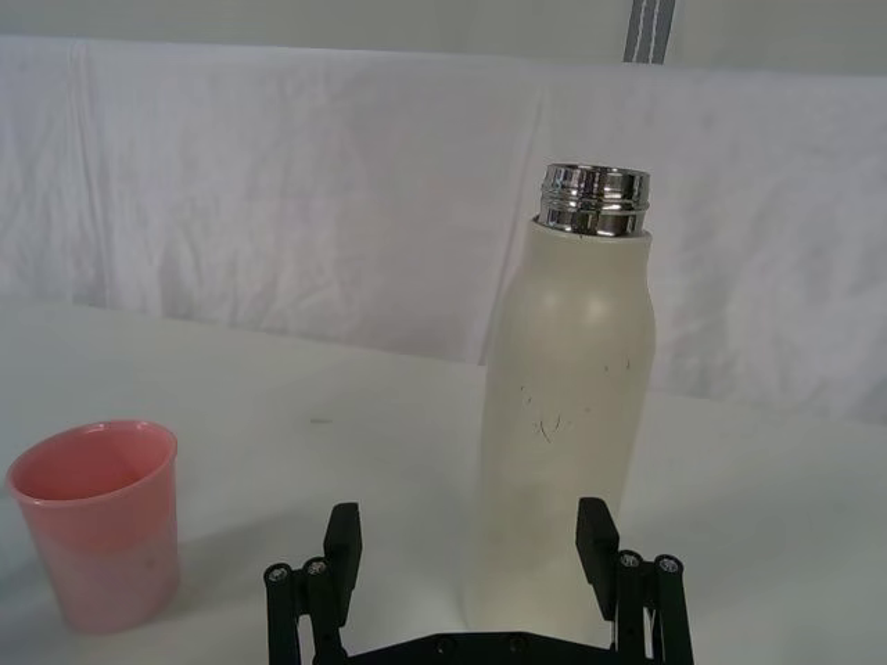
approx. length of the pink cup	10.2 cm
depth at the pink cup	23.1 cm
